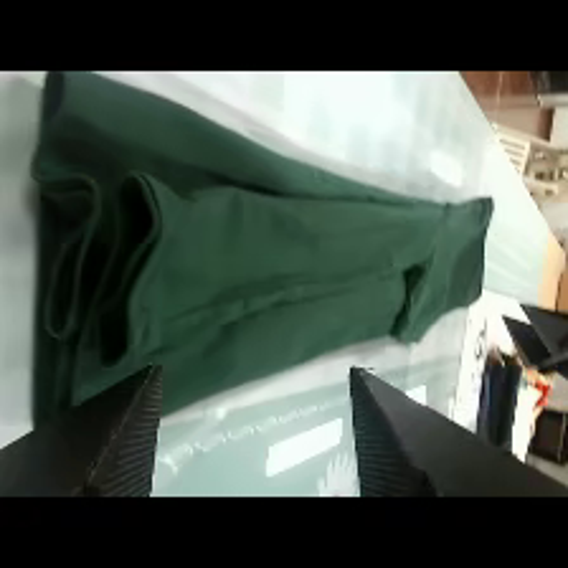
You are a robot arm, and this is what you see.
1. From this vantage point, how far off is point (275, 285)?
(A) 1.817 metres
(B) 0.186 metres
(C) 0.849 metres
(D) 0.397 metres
D
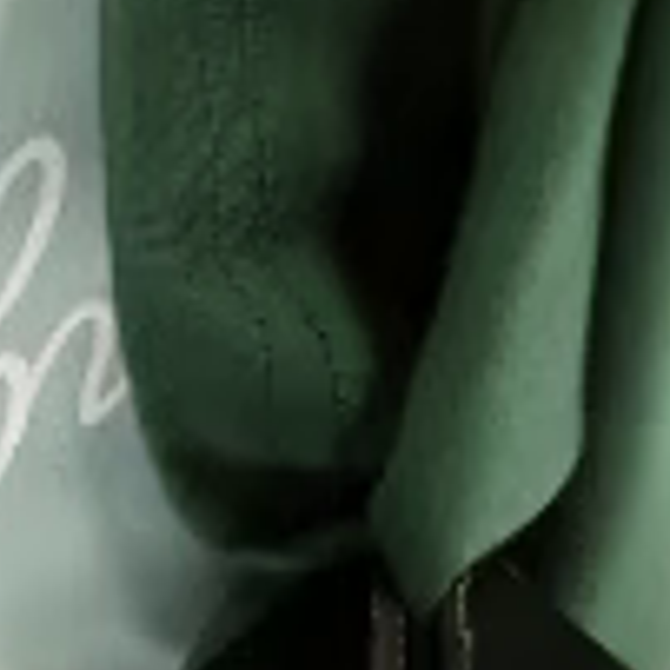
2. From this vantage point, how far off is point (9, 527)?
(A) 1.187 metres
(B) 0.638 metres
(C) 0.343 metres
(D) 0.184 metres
D
